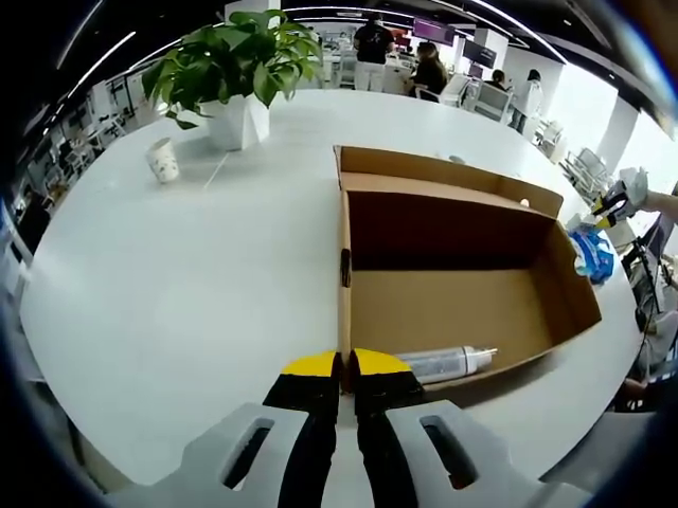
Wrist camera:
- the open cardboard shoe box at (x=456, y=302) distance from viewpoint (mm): 223
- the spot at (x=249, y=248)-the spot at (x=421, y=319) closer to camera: spot at (x=421, y=319)
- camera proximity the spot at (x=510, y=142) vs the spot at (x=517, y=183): spot at (x=517, y=183)
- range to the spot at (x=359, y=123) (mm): 508
